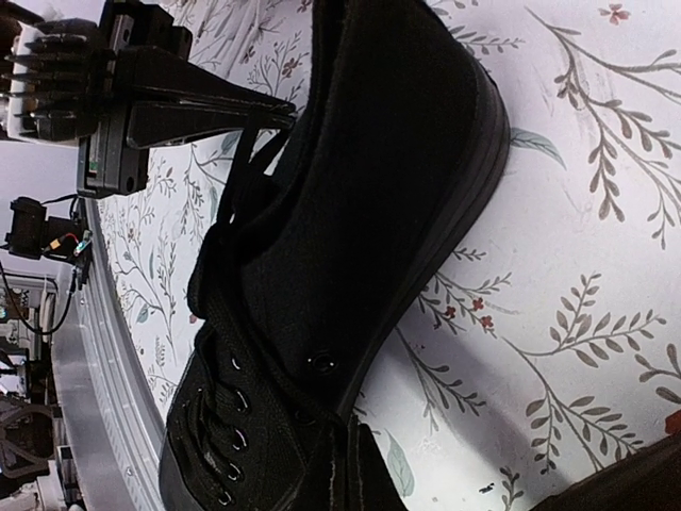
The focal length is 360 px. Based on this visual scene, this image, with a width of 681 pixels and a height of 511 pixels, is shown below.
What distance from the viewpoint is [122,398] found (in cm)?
30.8

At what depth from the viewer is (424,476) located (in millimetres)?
112

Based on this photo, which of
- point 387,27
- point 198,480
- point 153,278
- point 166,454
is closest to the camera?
point 387,27

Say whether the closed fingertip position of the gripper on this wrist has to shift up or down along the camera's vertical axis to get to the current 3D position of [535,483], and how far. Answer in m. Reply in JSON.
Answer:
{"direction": "down", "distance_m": 0.020}

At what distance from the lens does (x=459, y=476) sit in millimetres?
104

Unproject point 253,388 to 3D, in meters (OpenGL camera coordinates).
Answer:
(-0.026, -0.040, -0.101)

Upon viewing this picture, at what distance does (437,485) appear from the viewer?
108 millimetres

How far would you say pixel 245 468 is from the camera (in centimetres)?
11.0

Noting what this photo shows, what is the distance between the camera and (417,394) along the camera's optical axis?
12.0 centimetres

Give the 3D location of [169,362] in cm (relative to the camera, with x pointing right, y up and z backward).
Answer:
(-12.7, -8.0, -23.8)

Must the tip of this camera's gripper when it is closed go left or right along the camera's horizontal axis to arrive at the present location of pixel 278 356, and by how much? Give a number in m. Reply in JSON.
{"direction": "left", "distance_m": 0.019}

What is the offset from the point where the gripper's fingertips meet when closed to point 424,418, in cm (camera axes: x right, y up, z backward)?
(2.7, -0.6, -2.3)

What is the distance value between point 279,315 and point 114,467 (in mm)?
430

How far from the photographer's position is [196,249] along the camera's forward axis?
0.741 feet

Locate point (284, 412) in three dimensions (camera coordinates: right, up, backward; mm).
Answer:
(-17, -46, -98)

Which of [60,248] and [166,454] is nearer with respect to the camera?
[166,454]

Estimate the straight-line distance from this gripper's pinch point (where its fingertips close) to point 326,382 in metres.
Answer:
0.018

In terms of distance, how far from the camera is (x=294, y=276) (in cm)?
8.5

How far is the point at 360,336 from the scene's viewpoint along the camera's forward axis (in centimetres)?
9.7

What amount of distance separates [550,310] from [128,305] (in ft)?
1.131

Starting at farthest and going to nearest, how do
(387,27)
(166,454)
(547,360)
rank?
(166,454) → (547,360) → (387,27)

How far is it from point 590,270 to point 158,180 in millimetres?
319

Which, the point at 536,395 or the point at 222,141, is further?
the point at 222,141

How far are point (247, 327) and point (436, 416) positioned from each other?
71 millimetres

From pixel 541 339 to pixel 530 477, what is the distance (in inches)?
1.80

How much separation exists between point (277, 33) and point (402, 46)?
17.3 cm

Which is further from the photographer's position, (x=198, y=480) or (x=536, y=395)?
(x=198, y=480)
